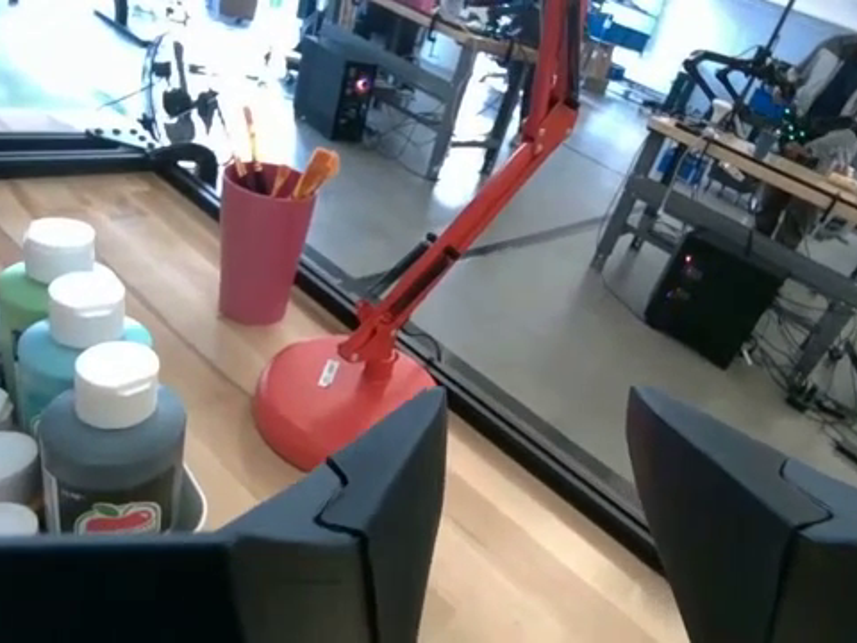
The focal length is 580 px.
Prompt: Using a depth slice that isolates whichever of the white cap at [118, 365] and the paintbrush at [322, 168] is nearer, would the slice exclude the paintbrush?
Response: Yes

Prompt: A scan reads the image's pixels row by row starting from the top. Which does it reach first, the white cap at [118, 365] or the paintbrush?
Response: The paintbrush

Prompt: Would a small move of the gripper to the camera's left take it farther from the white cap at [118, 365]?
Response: No

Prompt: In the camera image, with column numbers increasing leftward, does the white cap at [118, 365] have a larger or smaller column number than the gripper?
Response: Larger

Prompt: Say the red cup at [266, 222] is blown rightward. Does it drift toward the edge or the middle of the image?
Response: The middle

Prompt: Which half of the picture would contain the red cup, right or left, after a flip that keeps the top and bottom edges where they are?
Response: Right

